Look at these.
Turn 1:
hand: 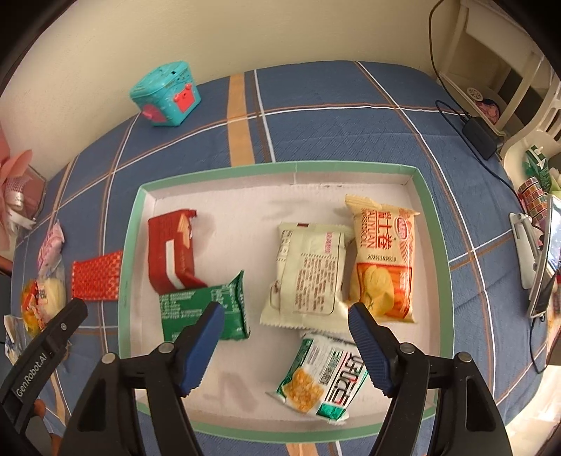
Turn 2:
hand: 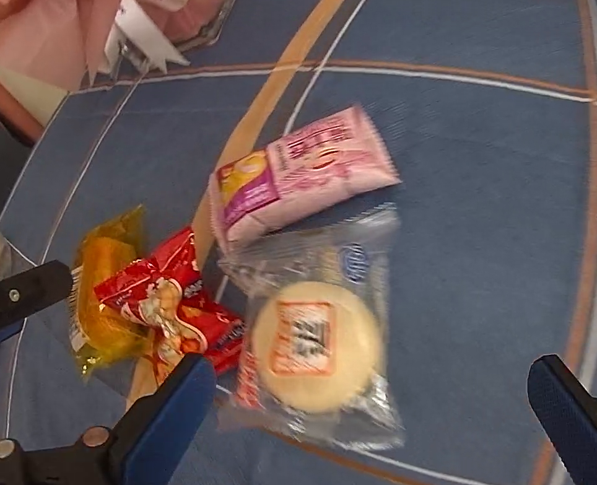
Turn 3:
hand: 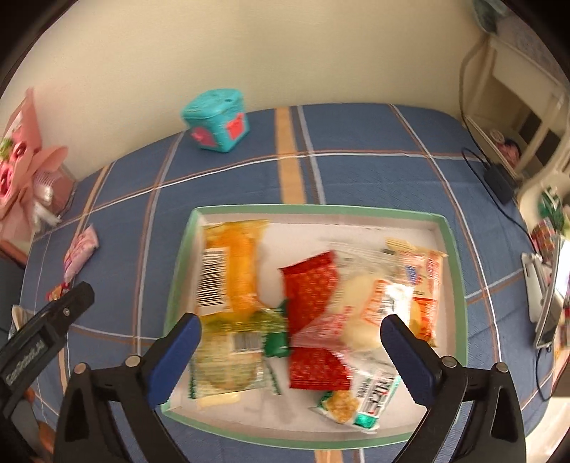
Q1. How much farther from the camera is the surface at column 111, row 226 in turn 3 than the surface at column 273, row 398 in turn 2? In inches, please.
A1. 4.9 inches.

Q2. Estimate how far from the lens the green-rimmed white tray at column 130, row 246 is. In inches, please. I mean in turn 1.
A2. 6.8 inches.

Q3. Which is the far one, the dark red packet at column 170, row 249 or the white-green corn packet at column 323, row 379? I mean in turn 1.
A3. The dark red packet.

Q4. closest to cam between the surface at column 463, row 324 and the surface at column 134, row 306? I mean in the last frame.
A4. The surface at column 463, row 324.

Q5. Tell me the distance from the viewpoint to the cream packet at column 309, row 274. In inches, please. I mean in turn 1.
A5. 5.9 inches.

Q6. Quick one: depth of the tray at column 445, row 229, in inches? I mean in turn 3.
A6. 7.9 inches.

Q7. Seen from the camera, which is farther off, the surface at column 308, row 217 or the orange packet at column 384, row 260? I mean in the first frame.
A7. The surface at column 308, row 217.

